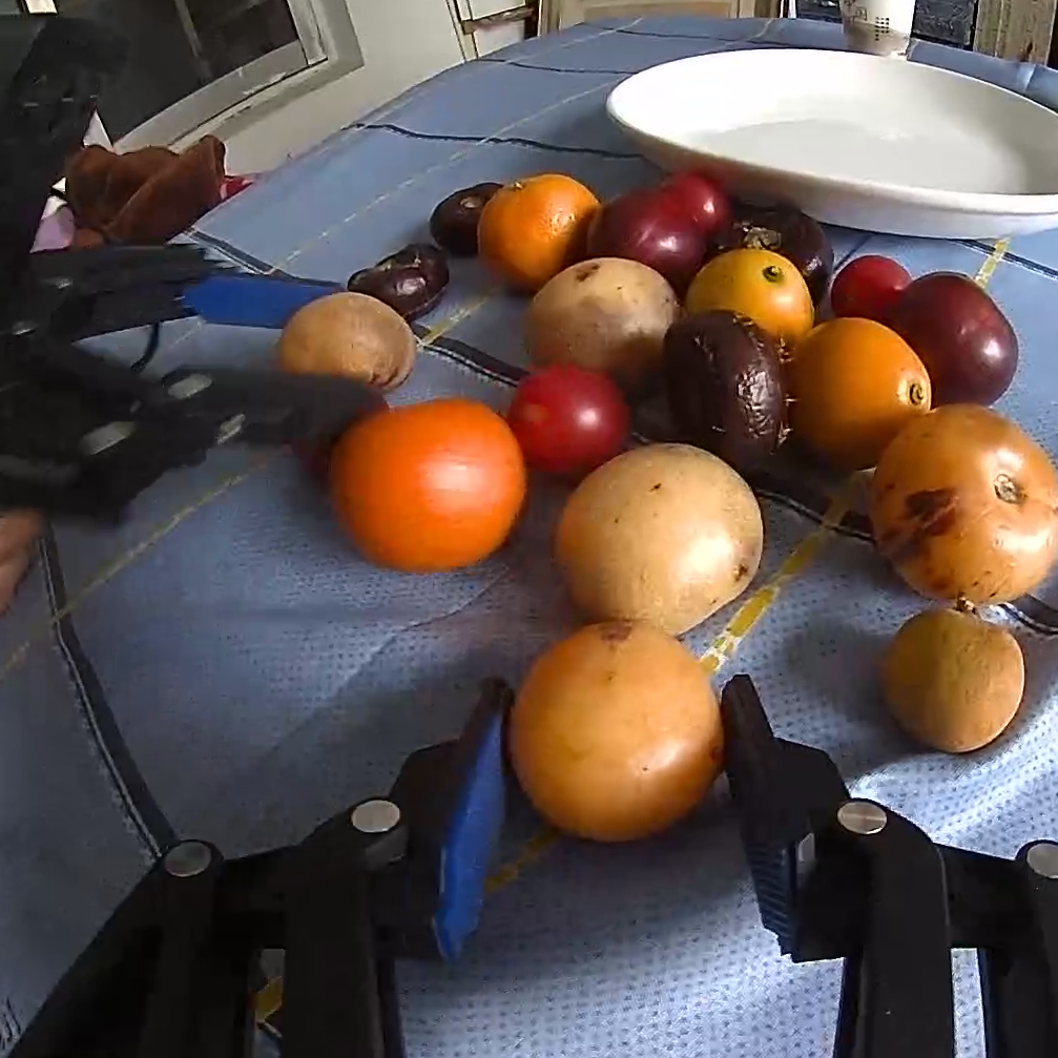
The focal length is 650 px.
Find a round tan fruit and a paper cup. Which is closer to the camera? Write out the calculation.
Round tan fruit: at (615, 733), depth ≈ 9.8 cm
Paper cup: at (877, 7), depth ≈ 36.0 cm
Compare the depths: 9.8 < 36.0
Closer to the camera: round tan fruit
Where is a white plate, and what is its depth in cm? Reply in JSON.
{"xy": [889, 145], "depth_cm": 28.2}
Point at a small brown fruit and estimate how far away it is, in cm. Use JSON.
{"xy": [953, 671], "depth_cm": 10.6}
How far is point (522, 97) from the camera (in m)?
0.413
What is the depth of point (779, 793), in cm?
8.3
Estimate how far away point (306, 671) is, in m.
0.137
